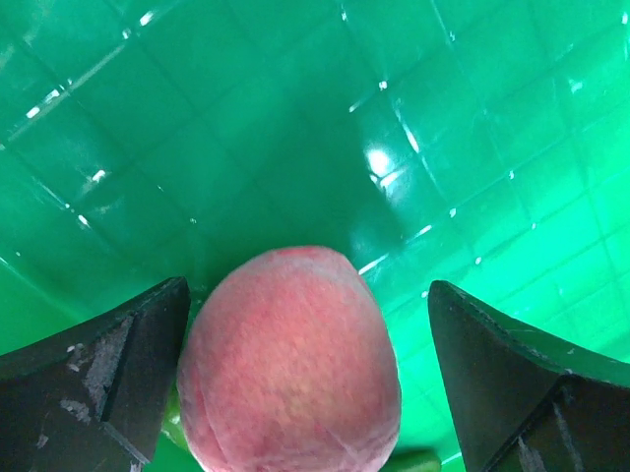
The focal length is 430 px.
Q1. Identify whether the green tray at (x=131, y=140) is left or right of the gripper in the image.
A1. left

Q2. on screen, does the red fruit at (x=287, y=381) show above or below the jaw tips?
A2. below

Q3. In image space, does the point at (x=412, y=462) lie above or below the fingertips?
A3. below

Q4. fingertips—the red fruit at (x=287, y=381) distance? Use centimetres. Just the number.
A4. 3.5

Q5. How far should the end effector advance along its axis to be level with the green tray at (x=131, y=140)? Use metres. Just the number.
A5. 0.025

